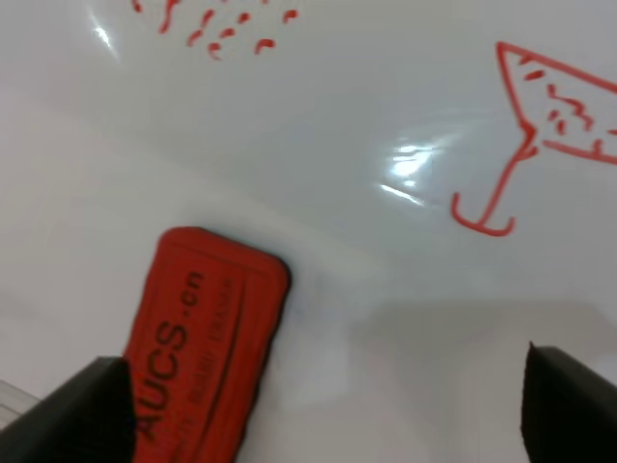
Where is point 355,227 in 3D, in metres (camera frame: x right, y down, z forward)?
(0.020, -0.003, 0.268)

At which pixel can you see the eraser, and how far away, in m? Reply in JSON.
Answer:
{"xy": [198, 352], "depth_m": 0.254}

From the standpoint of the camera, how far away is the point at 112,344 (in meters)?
0.285

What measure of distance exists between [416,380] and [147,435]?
0.397 feet

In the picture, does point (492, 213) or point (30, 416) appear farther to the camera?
point (492, 213)

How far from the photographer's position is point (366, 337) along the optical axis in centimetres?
26.8

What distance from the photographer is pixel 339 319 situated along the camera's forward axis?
0.269 meters

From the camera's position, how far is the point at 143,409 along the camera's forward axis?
25.9cm

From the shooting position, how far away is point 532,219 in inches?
10.20

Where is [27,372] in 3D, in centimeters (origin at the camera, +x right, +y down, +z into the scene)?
(-13.9, 6.9, 29.2)

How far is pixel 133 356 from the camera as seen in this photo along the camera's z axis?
26.1 cm

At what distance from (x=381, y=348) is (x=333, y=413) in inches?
1.47

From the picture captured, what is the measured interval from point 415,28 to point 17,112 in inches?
7.65

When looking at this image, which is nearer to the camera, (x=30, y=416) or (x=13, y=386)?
(x=30, y=416)

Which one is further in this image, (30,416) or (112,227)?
(112,227)

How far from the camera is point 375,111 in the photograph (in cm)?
26.7

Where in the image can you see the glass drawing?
(540, 116)

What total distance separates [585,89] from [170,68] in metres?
0.188

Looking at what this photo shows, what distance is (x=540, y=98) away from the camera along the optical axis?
0.852 ft
